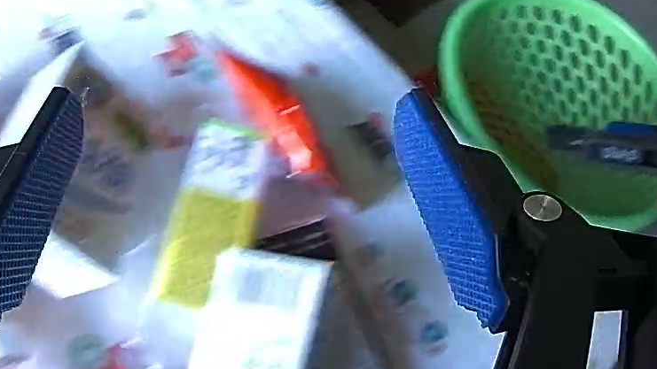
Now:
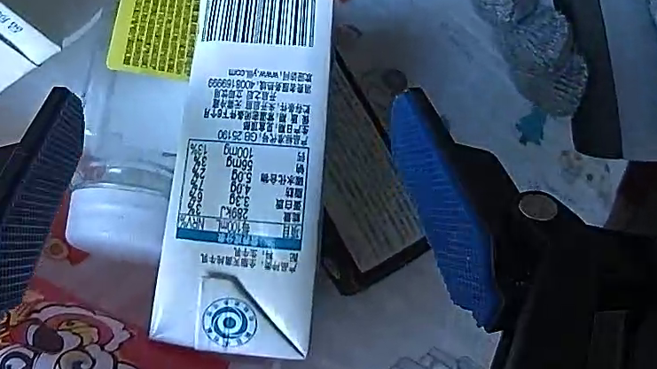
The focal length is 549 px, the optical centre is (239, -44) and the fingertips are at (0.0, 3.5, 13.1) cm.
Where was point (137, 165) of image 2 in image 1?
[164, 367]
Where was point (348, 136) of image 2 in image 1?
[342, 338]
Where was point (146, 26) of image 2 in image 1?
[181, 269]
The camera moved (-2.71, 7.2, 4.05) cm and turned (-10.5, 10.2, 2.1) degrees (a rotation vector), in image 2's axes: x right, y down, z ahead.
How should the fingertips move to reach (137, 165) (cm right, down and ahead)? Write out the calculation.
Same point in image 1: (164, 367)
Lens distortion: too large to triangulate
Depth by eye ~ 15.6 cm
Right of the camera ~ -3.1 cm
Down from the camera ~ 6.4 cm
From the fingertips = (right, down, depth) - fingertips = (-3.1, 6.4, 15.6) - (0.0, 3.5, 13.1) = (-3.1, 2.9, 2.5) cm
Between the fingers? no
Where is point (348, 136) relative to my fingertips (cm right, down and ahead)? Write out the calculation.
Same point in image 1: (342, 338)
Lens distortion: too large to triangulate
Depth by eye ~ 20.2 cm
Right of the camera ~ 4.2 cm
Down from the camera ~ 7.0 cm
From the fingertips = (right, down, depth) - fingertips = (4.2, 7.0, 20.2) - (0.0, 3.5, 13.1) = (4.2, 3.5, 7.1) cm
Between the fingers? no
